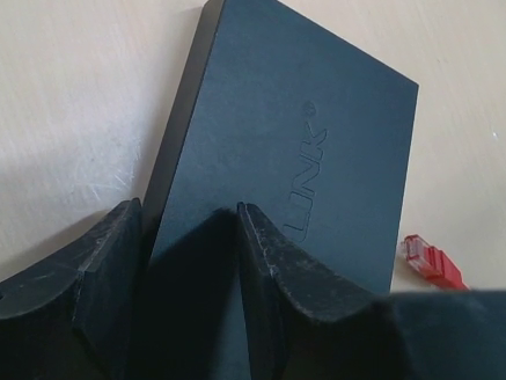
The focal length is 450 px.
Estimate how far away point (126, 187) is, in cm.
16.1
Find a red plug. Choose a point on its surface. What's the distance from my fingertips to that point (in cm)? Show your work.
Where the fingertips would meet: at (189, 211), depth ≈ 14.9 cm
Red plug: at (429, 260), depth ≈ 20.1 cm
Ahead = object depth − fingertip depth = 20.1 − 14.9 = 5.2 cm
Right of the fingertips ≈ 10.5 cm
Down from the fingertips ≈ 2.8 cm
Distance = √(ahead² + right² + down²) = √(5.2² + 10.5² + 2.8²) = 12.0 cm
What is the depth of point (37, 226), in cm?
14.6
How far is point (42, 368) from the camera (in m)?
0.061
